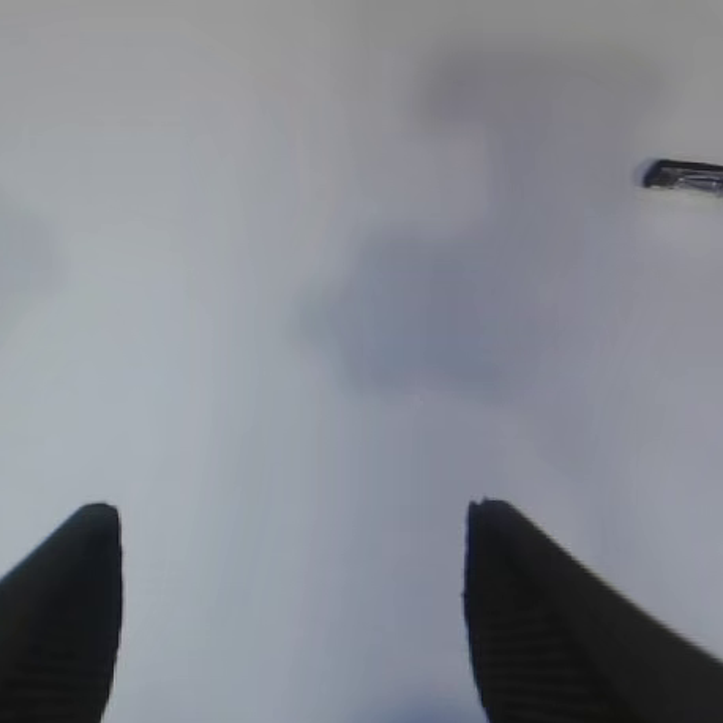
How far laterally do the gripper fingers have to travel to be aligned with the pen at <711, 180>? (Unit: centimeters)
18.0 to the right
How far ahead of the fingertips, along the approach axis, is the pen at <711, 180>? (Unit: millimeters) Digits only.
239
